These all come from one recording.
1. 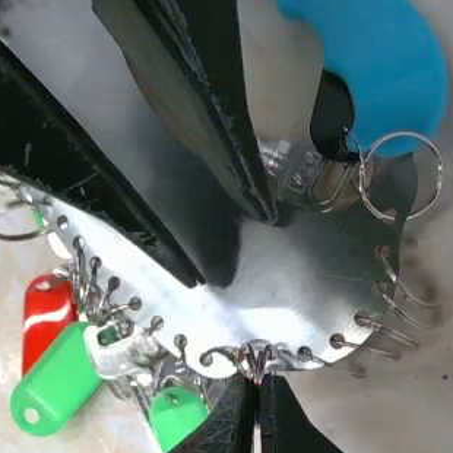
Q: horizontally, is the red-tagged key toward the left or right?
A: Left.
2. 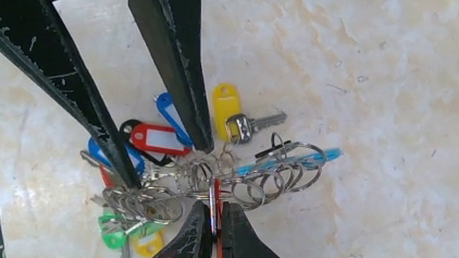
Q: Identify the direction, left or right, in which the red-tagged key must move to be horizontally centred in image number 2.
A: Right.
